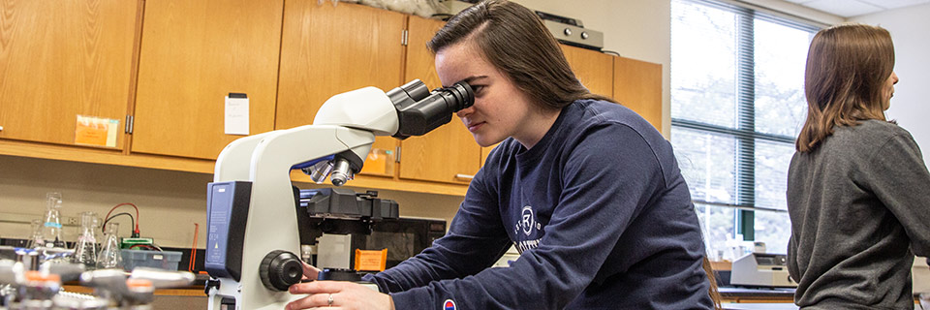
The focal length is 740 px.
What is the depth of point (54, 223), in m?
2.910
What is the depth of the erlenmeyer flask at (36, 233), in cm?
283.4
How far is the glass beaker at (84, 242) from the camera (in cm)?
282.4
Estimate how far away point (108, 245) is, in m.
2.768
